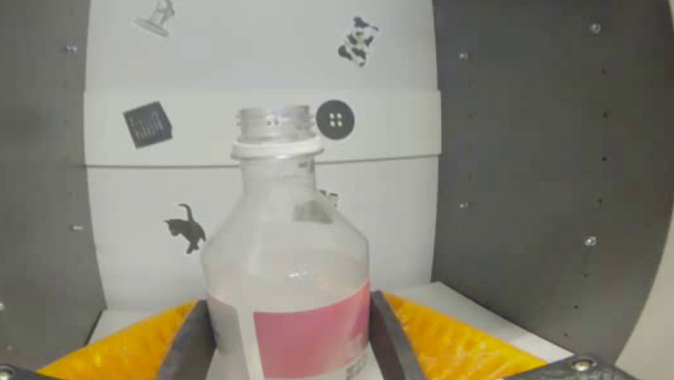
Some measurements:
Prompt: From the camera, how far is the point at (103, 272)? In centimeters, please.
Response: about 38.0 cm

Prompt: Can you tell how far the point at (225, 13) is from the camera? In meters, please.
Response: about 0.367 m

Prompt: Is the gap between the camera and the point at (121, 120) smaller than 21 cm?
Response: no

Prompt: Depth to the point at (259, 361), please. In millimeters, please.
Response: about 129 mm

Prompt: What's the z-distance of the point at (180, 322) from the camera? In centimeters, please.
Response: about 13.4 cm

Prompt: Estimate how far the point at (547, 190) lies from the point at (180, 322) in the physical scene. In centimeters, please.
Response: about 29.6 cm

